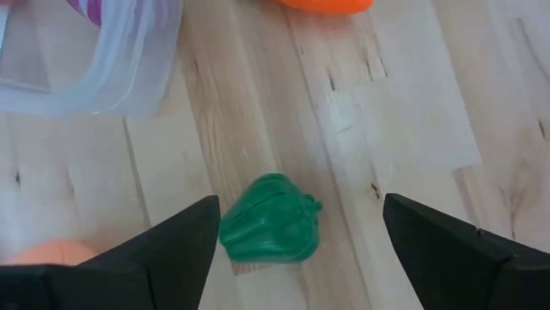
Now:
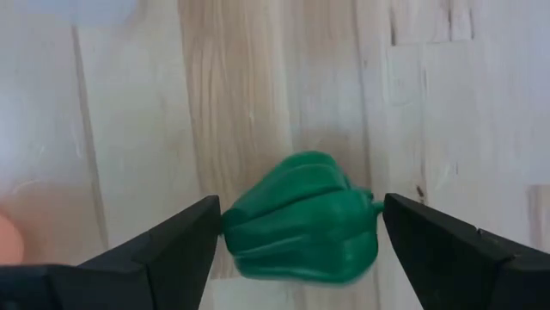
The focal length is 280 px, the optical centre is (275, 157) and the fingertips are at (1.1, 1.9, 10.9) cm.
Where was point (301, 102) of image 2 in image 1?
[278, 140]
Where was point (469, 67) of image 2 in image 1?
[389, 95]
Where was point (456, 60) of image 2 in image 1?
[379, 92]
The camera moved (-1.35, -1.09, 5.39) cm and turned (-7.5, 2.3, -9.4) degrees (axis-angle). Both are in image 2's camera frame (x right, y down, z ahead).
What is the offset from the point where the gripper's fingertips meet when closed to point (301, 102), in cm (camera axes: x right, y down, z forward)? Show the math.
In image 1: (278, 140)
Lens distortion: small
Corrected for the turn = (278, 140) rotated by (7.5, -2.3, 9.4) degrees = (273, 103)
Disparity in x = 273 - 301 = -28 px
Pixels from centre = 273 - 275 = -2 px
Depth = (focal length * move right - pixels from centre * move ahead) / disparity = (280 * (-1.35) - (-2) * 5.39) / (-28) = (-378 - (-10.78)) / (-28) = -367.22 / (-28) = 13.1 cm
Right of the camera = (x - centre x) * depth / focal length = (301 - 275) * 13.1 / 280 = 1.2 cm
Down from the camera = (y - centre y) * depth / focal length = (102 - 157) * 13.1 / 280 = -2.6 cm
Offset = (right, down, depth) - fingertips = (1.2, -2.6, 13.1) - (1.1, 1.9, 10.9) = (0.1, -4.5, 2.2) cm
Between the fingers? no
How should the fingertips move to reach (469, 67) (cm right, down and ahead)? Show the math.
In image 1: (389, 95)
Lens distortion: small
Corrected for the turn = (389, 95) rotated by (7.5, -2.3, 9.4) degrees = (391, 76)
Disparity in x = 391 - 469 = -78 px
Pixels from centre = 391 - 275 = 116 px
Depth = (focal length * move right - pixels from centre * move ahead) / disparity = (280 * (-1.35) - 116 * 5.39) / (-78) = (-378 - 625.24) / (-78) = -1003.24 / (-78) = 12.9 cm
Right of the camera ≈ 9.1 cm
Down from the camera ≈ -4.2 cm
Offset = (right, down, depth) - fingertips = (9.1, -4.2, 12.9) - (1.1, 1.9, 10.9) = (8.0, -6.1, 2.0) cm
Between the fingers? no
